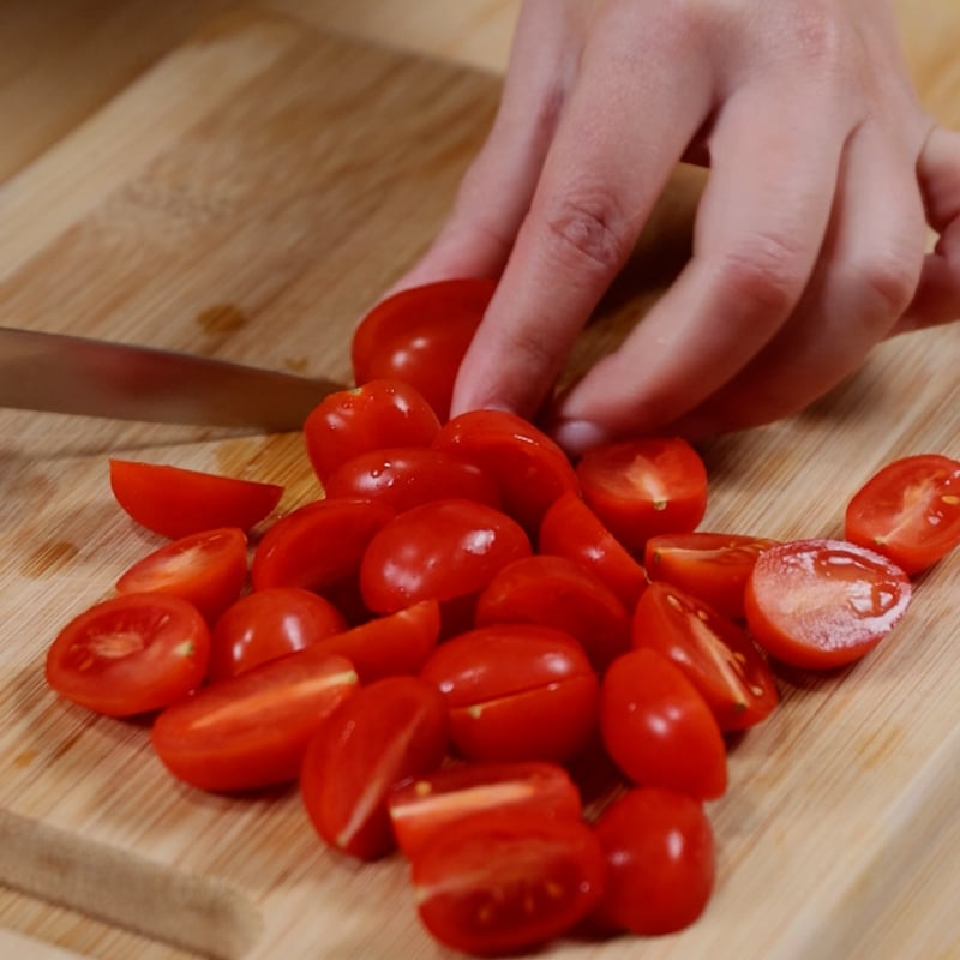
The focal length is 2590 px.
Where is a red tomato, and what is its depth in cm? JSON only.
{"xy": [253, 721], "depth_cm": 41.3}
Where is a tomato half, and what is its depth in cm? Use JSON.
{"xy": [370, 761], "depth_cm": 40.3}
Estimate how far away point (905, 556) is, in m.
0.453
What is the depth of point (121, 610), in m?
0.440
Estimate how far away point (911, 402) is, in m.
0.502
